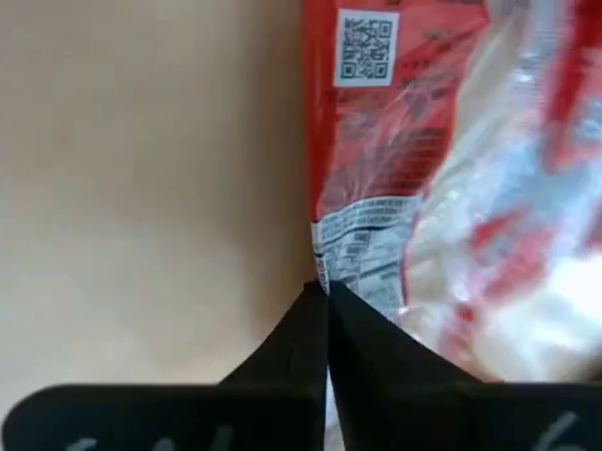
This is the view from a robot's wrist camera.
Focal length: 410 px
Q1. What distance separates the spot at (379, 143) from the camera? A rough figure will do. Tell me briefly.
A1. Somewhere near 11 cm.

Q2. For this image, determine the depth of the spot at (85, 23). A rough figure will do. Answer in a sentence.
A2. It's 6 cm away.

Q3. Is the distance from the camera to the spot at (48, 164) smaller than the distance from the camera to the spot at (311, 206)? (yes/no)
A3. Yes.

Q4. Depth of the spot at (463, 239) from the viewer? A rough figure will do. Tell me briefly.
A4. About 15 cm from the camera.

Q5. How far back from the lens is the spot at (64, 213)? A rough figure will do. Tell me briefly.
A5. Estimated at 8 cm.

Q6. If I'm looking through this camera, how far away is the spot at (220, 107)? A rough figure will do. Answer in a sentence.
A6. I'd estimate 8 cm.

